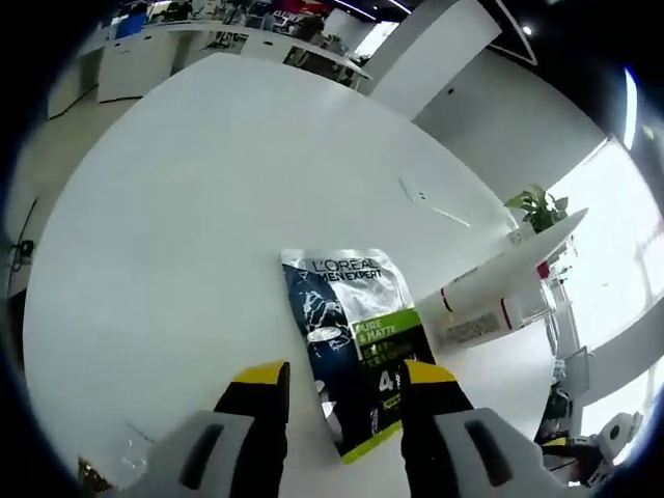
Query: Camera-to-round white table at <208, 206> range, in mm?
Result: 146 millimeters
Query: Camera-to-spot at pixel <357, 155> range, in mm?
Result: 312 millimeters
Query: Camera-to-spot at pixel <184, 218> range, in mm?
Result: 131 millimeters
Query: Camera-to-spot at pixel <204, 163> range, in mm?
Result: 163 millimeters
Query: Camera-to-spot at pixel <218, 304> range, in mm?
Result: 121 millimeters
